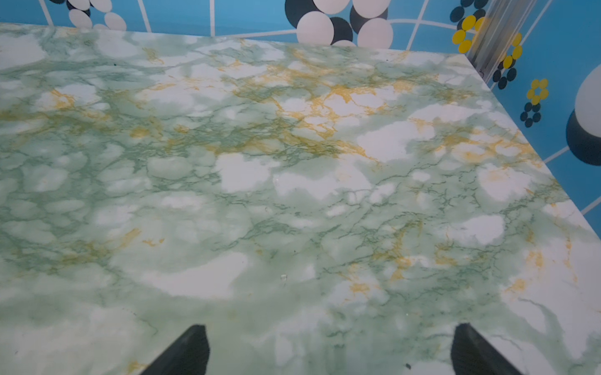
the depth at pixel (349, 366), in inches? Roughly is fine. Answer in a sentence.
In camera coordinates, pixel (349, 366) has a depth of 6 inches.
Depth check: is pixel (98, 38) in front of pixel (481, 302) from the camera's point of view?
Nope.
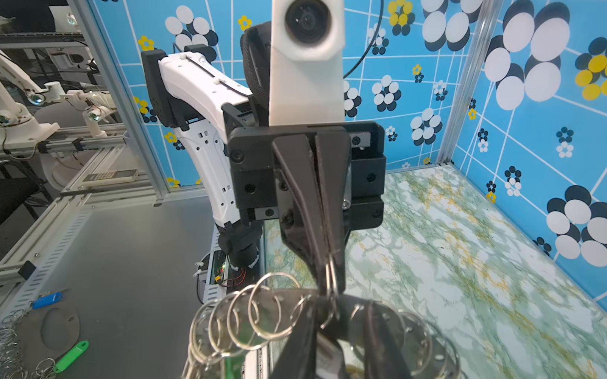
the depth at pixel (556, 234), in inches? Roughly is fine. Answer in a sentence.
In camera coordinates, pixel (556, 234) has a depth of 23 inches.
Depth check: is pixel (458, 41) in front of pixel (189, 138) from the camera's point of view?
Nope.
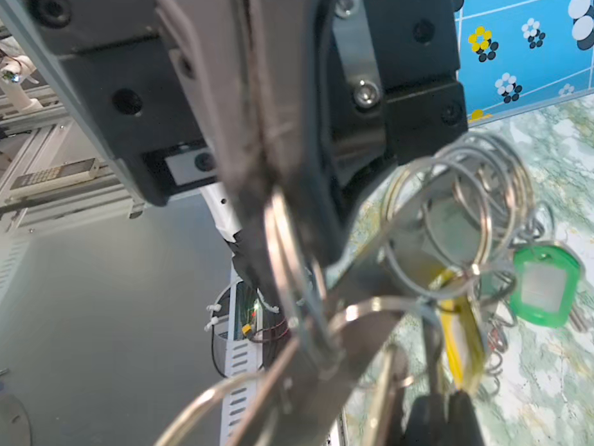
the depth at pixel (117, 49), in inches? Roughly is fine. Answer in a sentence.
In camera coordinates, pixel (117, 49) has a depth of 5 inches.
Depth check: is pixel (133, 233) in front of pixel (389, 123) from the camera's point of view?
Nope.
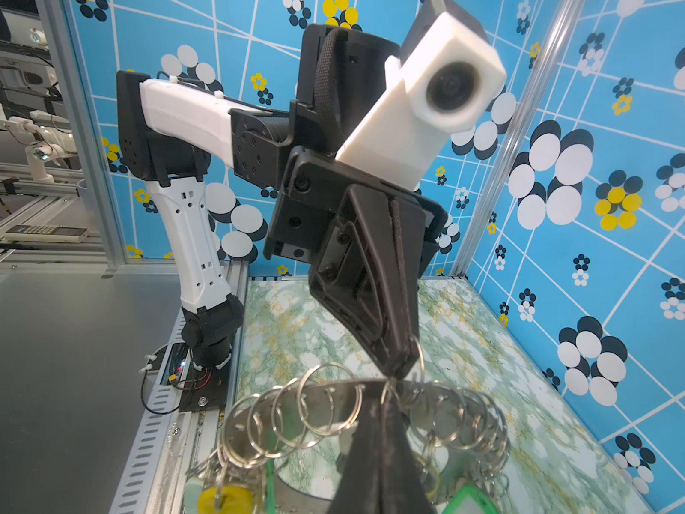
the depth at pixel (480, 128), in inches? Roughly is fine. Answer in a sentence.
In camera coordinates, pixel (480, 128) has a depth of 30 inches.
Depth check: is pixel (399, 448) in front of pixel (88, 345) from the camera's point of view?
Yep.
